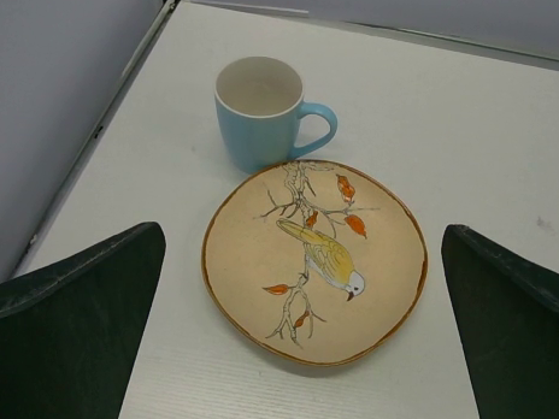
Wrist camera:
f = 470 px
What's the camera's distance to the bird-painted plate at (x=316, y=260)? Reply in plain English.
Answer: Along the camera's viewing axis, the bird-painted plate at (x=316, y=260) is 42.9cm out.
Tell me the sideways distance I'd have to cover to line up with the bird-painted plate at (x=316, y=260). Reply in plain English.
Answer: The left/right gap between the gripper fingers and the bird-painted plate at (x=316, y=260) measures 0.1cm to the right.
